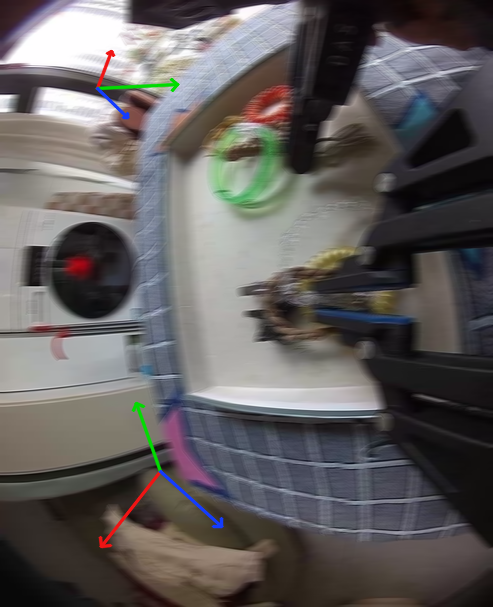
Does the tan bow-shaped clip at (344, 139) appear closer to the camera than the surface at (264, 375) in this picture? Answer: Yes.
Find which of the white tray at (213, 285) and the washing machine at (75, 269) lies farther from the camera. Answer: The washing machine.
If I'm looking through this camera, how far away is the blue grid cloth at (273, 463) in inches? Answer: Roughly 5.7 inches.
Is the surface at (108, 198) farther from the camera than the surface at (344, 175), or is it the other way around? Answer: The surface at (108, 198).
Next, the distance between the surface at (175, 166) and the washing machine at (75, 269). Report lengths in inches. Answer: Roughly 40.0 inches.
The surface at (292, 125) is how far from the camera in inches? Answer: Roughly 3.5 inches.
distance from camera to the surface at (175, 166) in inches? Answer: Roughly 7.8 inches.
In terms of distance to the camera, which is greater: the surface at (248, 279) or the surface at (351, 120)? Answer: The surface at (248, 279).
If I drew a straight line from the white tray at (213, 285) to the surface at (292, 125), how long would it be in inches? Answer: Roughly 4.8 inches.
